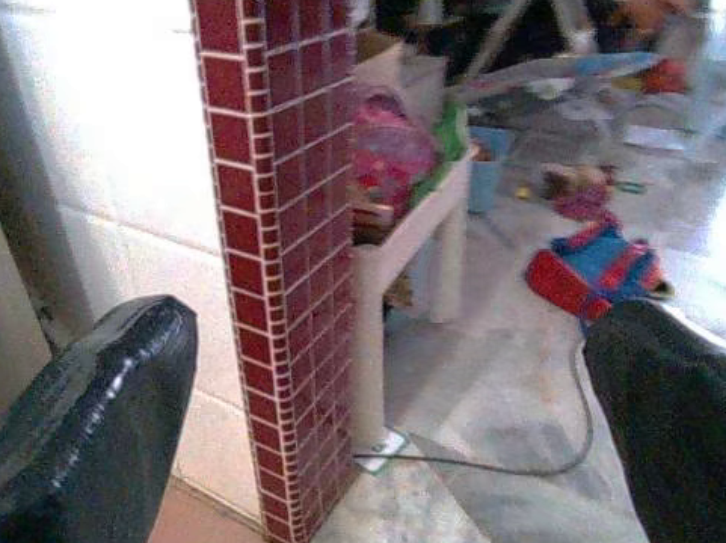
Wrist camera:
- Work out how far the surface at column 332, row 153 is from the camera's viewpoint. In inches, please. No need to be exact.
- 27 in.
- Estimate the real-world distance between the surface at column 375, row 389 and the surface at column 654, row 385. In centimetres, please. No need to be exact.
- 92 cm.
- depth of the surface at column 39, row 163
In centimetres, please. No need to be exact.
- 78 cm.
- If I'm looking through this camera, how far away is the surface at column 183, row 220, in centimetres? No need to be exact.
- 68 cm.
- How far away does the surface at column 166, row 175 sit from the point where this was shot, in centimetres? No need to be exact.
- 66 cm.
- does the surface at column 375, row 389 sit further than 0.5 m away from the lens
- Yes.
